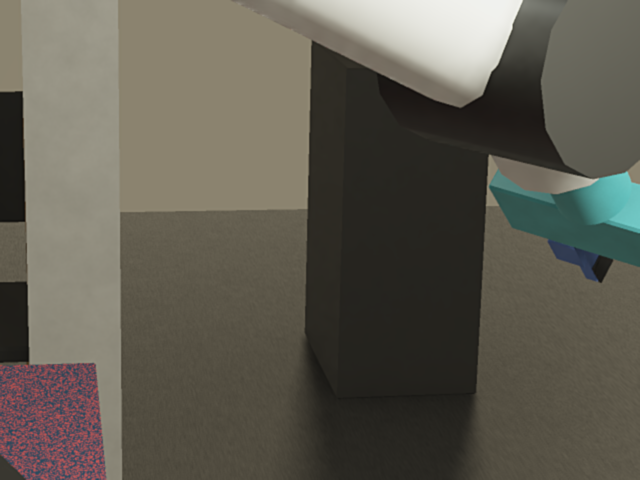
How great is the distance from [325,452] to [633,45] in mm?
2860

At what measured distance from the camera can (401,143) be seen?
377.4 cm

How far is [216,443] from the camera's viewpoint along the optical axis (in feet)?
11.890

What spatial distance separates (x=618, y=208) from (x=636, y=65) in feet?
0.466

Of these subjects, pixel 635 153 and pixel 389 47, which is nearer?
pixel 389 47

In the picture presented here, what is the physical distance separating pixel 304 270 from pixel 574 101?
167.44 inches

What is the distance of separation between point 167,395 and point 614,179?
121.63 inches

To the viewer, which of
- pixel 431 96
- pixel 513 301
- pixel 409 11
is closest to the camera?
pixel 409 11

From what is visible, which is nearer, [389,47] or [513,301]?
[389,47]

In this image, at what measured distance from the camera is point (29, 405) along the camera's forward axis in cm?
128.2

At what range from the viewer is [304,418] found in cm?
378.8

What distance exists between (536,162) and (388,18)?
0.122 metres

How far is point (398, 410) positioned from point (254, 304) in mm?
918

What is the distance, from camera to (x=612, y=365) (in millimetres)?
4212

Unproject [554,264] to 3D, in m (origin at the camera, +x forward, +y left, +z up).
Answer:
(5.157, -0.761, -0.079)

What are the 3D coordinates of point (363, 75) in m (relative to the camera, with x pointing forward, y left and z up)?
(3.716, -0.102, 0.384)

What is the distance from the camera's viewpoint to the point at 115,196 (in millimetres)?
2730

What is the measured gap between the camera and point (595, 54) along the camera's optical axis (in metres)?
0.774

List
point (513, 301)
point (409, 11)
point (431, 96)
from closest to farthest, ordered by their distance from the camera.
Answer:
point (409, 11)
point (431, 96)
point (513, 301)

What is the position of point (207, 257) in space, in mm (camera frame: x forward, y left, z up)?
(5136, 364, -57)

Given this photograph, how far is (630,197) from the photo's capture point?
36.52 inches

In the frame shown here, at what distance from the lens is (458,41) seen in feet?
2.487
